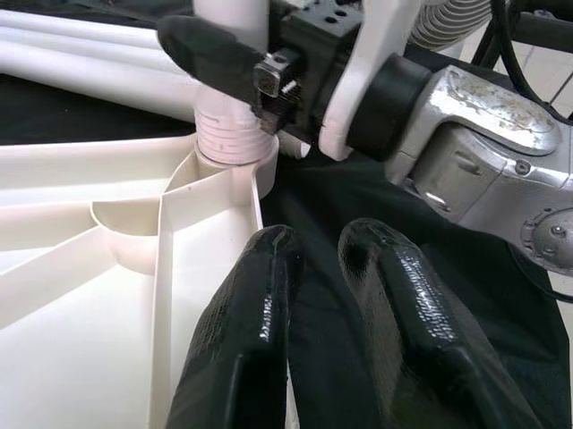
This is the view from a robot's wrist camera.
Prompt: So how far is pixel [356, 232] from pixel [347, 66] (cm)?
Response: 7.5 cm

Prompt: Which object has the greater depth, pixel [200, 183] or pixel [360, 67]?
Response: pixel [200, 183]

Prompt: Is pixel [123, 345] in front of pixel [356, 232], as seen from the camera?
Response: no

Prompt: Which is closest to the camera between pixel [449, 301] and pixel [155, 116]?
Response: pixel [449, 301]

